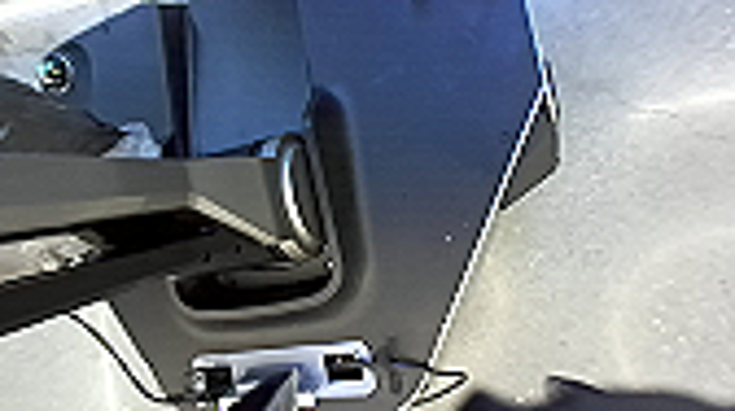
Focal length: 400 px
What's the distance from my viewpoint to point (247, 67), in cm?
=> 46.8 cm
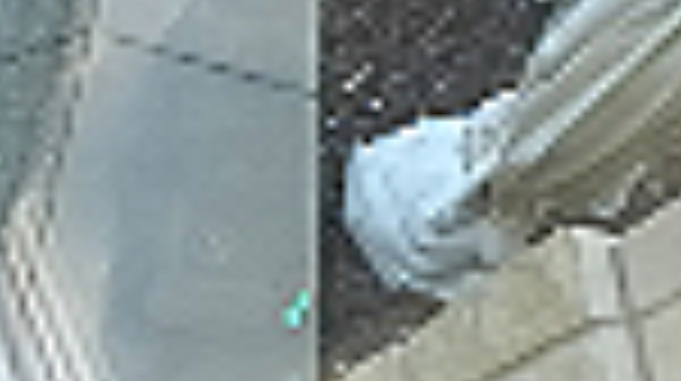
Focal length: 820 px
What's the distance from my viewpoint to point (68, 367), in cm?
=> 136.6 cm
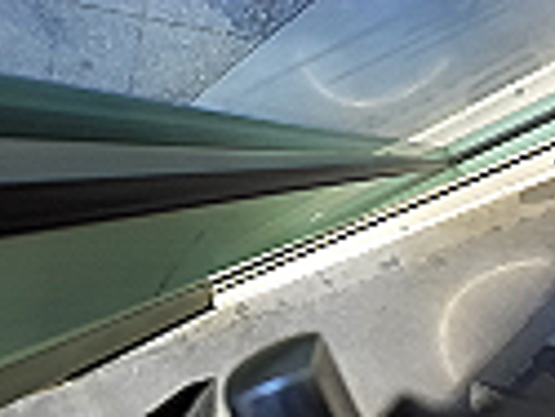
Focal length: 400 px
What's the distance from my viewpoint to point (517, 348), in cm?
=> 87.3 cm
